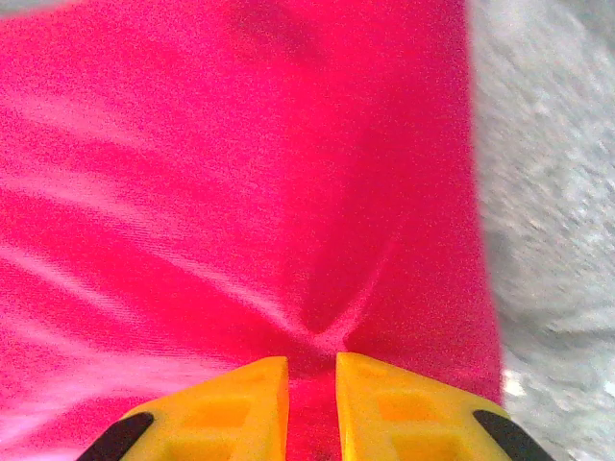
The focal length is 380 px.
If you measured straight from point (457, 52) to point (90, 386) with a ruler, what would you get? approximately 14.0 centimetres
Quick one: depth of point (368, 361)? approximately 8.5 centimetres
How far away from the viewer does point (90, 386) sit? approximately 11.7 centimetres
How far off is point (457, 52) from whoever took this picture? approximately 8.5 centimetres
How far away does point (134, 160) sit from the point where this was shot? approximately 10.3 centimetres
Kindly provide the distance between point (192, 427) and point (37, 191). approximately 8.7 centimetres
Would you say point (192, 427) is behind point (417, 110), depth-wise, from the camera's view? no
Find the depth of point (37, 191). approximately 10.8 centimetres
